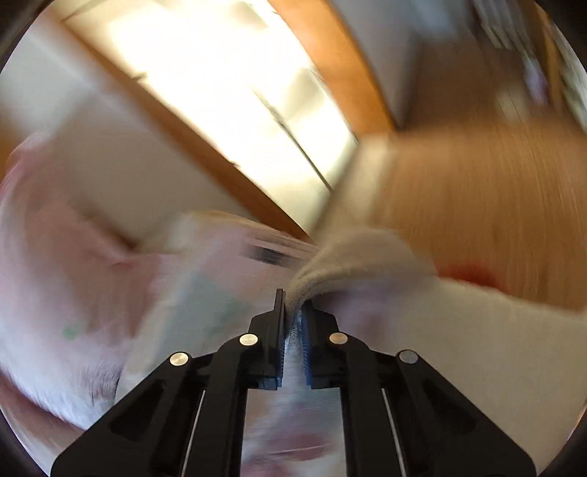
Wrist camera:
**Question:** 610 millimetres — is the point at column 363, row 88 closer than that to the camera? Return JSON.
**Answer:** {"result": false}

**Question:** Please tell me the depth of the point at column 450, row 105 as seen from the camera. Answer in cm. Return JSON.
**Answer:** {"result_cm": 115.4}

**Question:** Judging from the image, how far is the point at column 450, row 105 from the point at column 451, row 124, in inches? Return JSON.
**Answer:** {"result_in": 11.3}

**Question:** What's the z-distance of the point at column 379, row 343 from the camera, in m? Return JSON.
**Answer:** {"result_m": 0.123}

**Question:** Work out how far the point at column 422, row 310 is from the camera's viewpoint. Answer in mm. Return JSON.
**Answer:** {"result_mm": 120}

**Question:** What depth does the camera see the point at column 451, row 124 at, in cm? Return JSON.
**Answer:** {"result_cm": 107.5}

